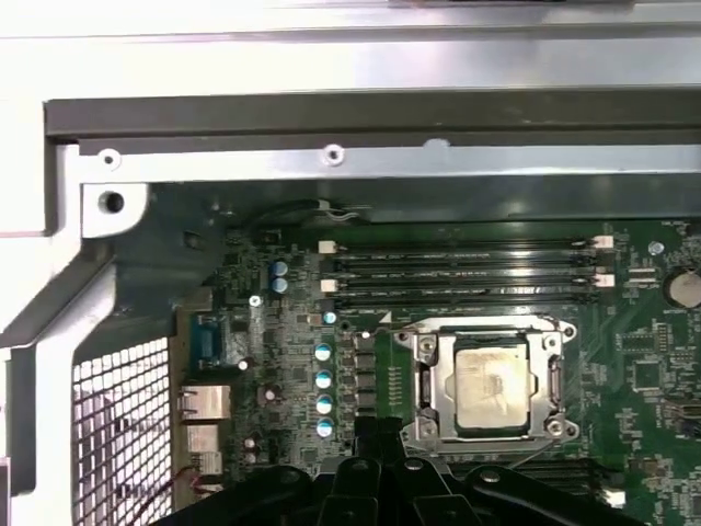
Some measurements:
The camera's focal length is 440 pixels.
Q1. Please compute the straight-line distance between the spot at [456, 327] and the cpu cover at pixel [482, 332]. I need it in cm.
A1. 1.4

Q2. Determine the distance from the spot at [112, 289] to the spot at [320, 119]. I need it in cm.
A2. 6.8

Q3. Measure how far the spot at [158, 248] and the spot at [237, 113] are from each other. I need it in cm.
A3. 6.1

